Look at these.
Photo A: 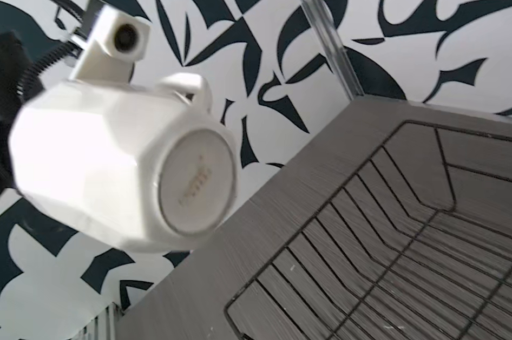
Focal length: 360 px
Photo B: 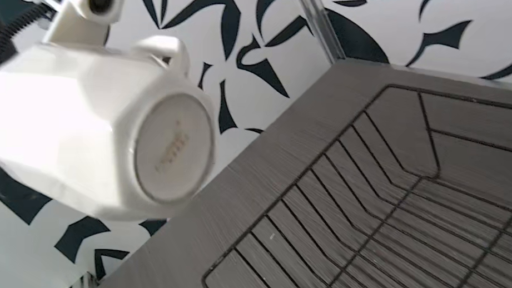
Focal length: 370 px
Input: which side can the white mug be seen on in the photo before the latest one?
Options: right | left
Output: left
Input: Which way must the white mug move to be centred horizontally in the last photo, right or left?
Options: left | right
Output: right
